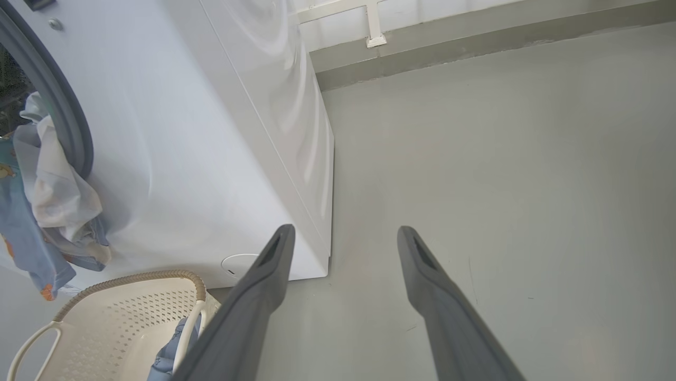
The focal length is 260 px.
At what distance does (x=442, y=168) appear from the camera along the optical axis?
1.539 ft

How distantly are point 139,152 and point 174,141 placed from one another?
42 millimetres

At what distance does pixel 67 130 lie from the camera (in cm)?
21.7

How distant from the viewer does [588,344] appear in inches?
10.53

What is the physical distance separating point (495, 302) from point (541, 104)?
40.7 centimetres

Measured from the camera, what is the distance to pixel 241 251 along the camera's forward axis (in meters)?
0.346

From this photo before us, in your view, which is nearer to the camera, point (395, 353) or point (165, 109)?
point (165, 109)

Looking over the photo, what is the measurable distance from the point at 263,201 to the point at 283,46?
0.208m

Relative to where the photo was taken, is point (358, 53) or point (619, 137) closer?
point (619, 137)

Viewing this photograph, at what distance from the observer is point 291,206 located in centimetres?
28.5

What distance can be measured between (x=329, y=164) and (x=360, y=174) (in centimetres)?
6.4

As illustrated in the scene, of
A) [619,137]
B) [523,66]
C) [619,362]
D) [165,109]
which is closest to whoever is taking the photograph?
[165,109]

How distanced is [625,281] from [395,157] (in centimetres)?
36.5

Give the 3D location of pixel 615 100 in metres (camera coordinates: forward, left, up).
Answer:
(0.453, -0.511, 0.162)

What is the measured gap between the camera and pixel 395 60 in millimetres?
683

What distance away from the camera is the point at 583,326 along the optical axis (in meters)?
0.278

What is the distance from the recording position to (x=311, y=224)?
0.343m

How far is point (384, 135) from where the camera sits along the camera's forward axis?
56.2 cm

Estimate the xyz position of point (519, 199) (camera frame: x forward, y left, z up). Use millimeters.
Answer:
(394, -279, -16)

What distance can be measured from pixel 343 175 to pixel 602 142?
443mm

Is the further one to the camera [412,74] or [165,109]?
[412,74]

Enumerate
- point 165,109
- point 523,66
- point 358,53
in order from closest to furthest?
1. point 165,109
2. point 523,66
3. point 358,53

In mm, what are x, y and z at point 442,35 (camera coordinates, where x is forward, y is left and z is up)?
(678, -276, 405)
